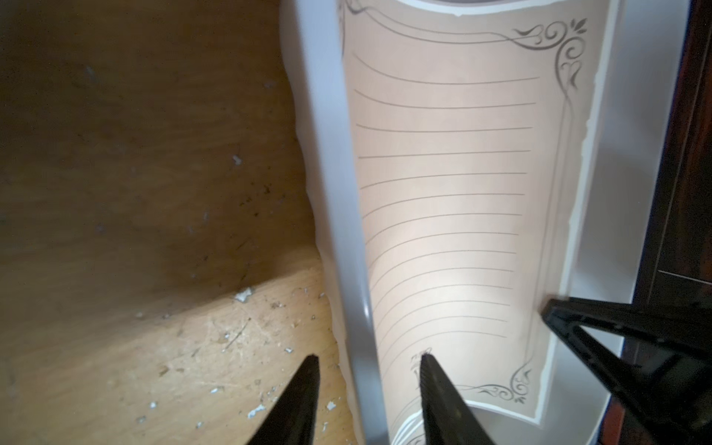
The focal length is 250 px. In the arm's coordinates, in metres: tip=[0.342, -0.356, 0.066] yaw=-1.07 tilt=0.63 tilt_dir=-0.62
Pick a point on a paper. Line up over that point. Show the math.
Paper: at (471, 91)
Going straight down, the gripper lands at: (316, 309)
Offset right in the image: about 0.083 m
Offset up in the image: about 0.107 m
Image right, in the arm's axes = (cos(yaw), sin(yaw)) = (cos(-1.07), sin(-1.07)) = (0.480, -0.877)
Image up, in the arm's axes = (-sin(yaw), cos(yaw)) = (0.877, 0.480)
Move = offset right * image right + offset up * image up = 0.083 * (0.480, -0.877) + 0.107 * (0.877, 0.480) = (0.134, -0.021) m
New position = tip + move = (0.342, -0.356) + (0.134, -0.021) = (0.476, -0.377) m
Distance to move = sqrt(0.134^2 + (-0.021)^2) = 0.136 m
Lined up already (within 0.02 m)? 0.136 >= 0.02, so no
